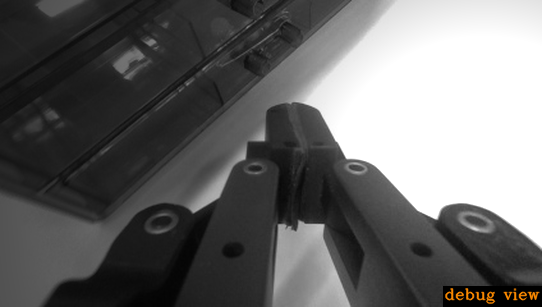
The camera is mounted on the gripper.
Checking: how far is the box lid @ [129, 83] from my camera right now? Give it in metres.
0.099 meters
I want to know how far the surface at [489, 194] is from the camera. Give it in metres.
0.117 meters
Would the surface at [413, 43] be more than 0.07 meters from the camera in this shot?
Yes
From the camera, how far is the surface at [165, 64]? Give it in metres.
0.105 meters
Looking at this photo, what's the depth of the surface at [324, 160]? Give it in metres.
0.081 meters
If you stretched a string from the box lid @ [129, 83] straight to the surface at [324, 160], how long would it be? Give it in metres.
0.073 meters
